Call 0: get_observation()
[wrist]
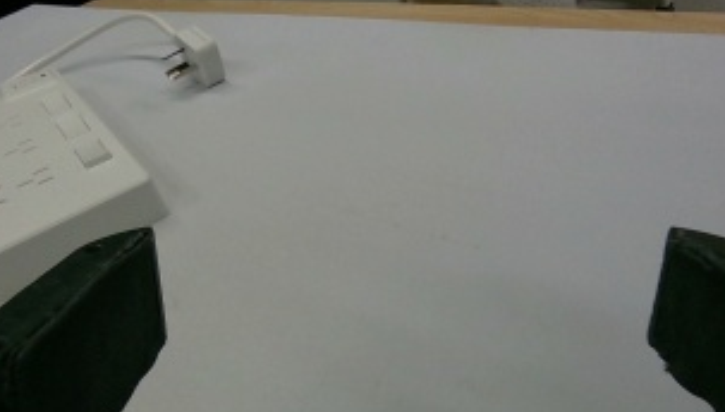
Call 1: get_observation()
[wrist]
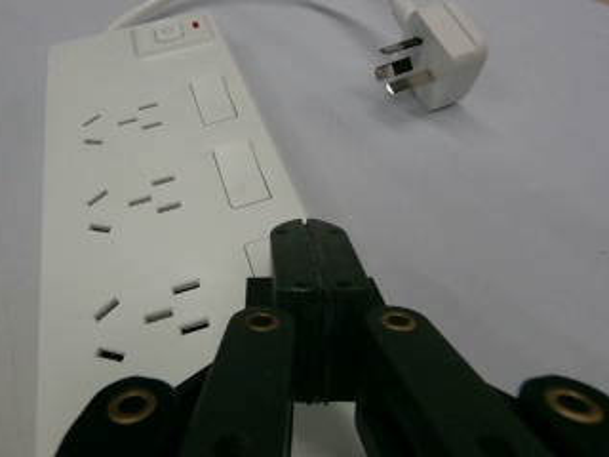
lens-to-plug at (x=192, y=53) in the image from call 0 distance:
14.3 inches
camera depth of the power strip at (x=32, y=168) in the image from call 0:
10.7 inches
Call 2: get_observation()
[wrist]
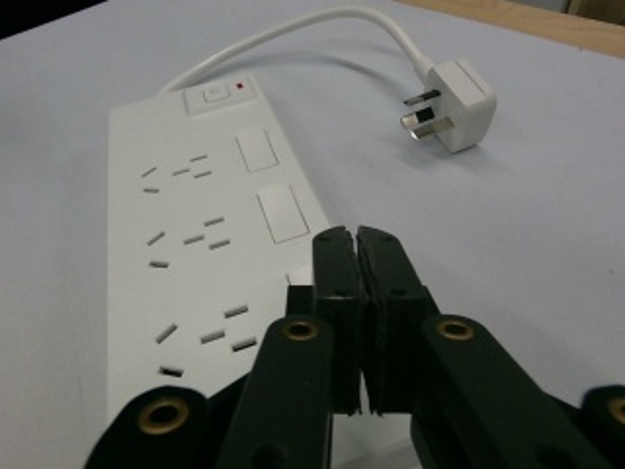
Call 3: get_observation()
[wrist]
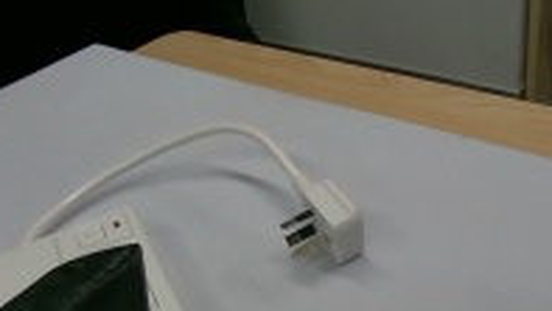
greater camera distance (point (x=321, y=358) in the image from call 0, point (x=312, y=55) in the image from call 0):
point (x=312, y=55) in the image from call 0
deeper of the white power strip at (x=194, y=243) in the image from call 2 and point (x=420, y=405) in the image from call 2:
the white power strip at (x=194, y=243) in the image from call 2
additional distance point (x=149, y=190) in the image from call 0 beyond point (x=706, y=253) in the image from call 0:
6.9 inches
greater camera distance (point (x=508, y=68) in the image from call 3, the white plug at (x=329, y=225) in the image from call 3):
point (x=508, y=68) in the image from call 3
